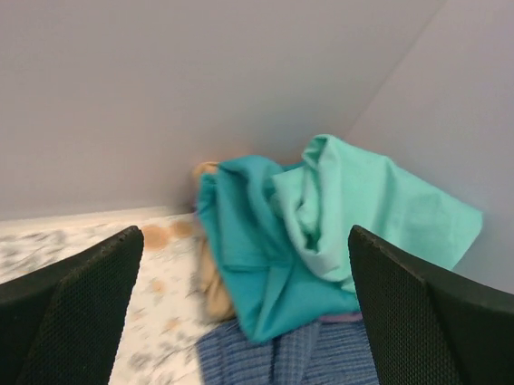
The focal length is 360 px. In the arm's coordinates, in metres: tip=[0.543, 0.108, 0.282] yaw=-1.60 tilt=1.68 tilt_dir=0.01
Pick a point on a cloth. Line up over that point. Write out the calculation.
Cloth: pixel (320, 360)
Going straight down, the gripper lands: below the picture
Error right in the picture ≈ 0.174 m
Error up in the picture ≈ 0.056 m
Picture right, in the arm's axes = (cos(yaw), sin(yaw)) = (cos(-1.60), sin(-1.60)) = (-0.029, -1.000)
Picture up, in the arm's axes = (-sin(yaw), cos(yaw)) = (1.000, -0.029)
Move = error right · picture right + error up · picture up = 0.174 · (-0.029, -1.000) + 0.056 · (1.000, -0.029) = (0.051, -0.176) m
Target = tip + move = (0.543, 0.108) + (0.051, -0.176) = (0.594, -0.068) m
Distance to move = √(0.051² + (-0.176)²) = 0.183 m
Lined up before the move (within 0.02 m)? 0.183 ≥ 0.02, so no
